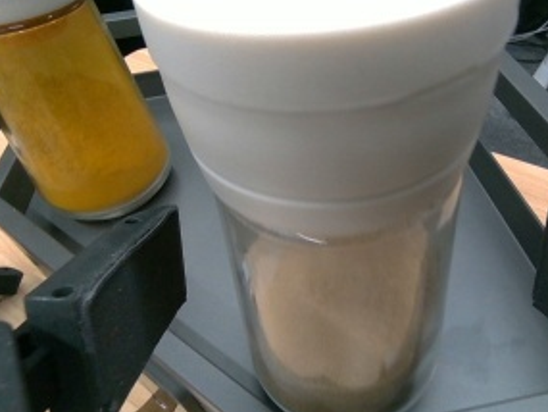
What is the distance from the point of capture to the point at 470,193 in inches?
7.20

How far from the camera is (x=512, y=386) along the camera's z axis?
12.9 cm

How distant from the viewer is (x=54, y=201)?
20.0 cm

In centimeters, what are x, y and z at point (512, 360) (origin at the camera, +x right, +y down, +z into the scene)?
(8.1, 5.3, 13.4)

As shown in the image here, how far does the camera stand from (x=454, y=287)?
155mm

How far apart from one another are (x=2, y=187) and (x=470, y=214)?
0.707 feet

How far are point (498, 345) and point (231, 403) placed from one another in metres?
0.09

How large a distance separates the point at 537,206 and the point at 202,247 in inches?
11.05

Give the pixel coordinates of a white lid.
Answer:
(339, 205)

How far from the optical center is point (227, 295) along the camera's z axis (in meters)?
0.17

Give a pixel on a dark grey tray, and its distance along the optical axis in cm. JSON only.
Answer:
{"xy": [512, 341], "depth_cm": 13.8}

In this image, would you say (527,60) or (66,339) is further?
(527,60)

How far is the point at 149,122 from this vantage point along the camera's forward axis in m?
0.20

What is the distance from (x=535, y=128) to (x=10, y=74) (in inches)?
7.56

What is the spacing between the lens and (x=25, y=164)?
19.2cm

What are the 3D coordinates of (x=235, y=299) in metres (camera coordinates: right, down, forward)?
(-0.015, 0.037, 0.170)

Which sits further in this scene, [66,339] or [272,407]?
[272,407]

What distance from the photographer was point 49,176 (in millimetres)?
189

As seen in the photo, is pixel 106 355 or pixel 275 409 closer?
pixel 106 355
